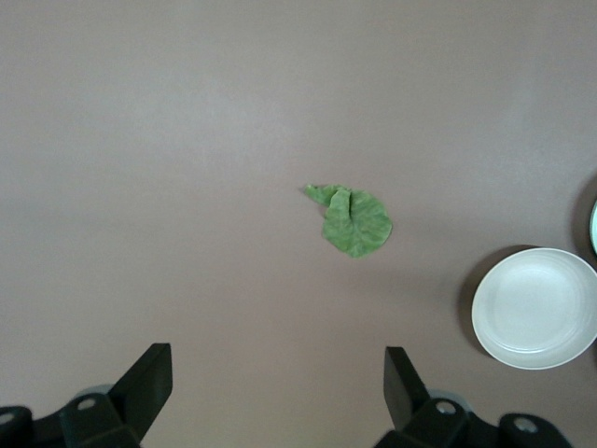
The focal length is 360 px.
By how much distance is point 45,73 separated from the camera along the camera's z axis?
576 mm

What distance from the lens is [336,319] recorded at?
1.987 ft

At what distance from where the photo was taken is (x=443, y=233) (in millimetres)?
571

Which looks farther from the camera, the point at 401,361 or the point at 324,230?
the point at 324,230

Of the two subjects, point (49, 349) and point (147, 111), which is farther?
point (49, 349)

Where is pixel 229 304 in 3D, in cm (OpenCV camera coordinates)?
(-12.2, 13.0, 61.5)

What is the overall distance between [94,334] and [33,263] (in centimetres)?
16.4

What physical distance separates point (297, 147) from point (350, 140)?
83 mm

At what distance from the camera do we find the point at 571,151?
538mm

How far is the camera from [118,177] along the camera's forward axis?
0.59 metres

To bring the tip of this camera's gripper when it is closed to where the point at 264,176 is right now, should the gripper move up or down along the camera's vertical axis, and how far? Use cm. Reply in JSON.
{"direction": "up", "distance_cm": 14.4}

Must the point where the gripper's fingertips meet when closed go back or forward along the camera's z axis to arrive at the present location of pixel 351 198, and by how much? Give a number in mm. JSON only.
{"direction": "forward", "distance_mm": 406}

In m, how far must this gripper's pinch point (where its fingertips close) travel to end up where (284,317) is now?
0.46

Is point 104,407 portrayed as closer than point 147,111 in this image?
Yes

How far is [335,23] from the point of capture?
53.5 centimetres

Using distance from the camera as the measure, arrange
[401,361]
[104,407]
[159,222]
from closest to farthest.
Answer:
[104,407], [401,361], [159,222]

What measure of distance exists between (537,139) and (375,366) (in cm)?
44.0

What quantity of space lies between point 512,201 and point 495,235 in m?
0.06

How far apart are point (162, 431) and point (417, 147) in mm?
672

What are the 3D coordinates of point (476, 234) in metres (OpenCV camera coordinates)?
(0.275, 0.011, 0.567)

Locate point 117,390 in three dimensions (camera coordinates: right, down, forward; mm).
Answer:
(-59, 52, 115)

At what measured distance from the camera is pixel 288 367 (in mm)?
625

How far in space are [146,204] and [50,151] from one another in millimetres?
183

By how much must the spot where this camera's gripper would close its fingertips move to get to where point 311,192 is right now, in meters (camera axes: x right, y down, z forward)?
(0.026, -0.118, 0.406)

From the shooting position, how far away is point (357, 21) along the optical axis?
53.2cm

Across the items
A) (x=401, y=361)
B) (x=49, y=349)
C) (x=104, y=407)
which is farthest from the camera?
(x=49, y=349)

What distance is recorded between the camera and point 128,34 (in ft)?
1.83
